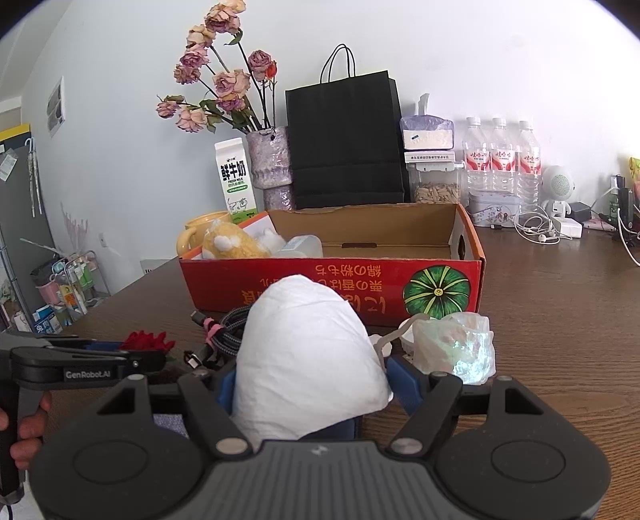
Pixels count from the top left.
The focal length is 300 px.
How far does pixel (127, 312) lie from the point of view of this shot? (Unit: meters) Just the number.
0.395
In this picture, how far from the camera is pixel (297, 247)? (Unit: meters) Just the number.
0.315
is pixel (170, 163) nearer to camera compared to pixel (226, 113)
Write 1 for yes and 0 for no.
0
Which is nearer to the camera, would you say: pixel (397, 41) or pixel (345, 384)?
pixel (345, 384)
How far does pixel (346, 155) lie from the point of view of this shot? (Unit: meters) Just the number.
0.599
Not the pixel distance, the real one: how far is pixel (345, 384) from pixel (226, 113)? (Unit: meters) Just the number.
0.797
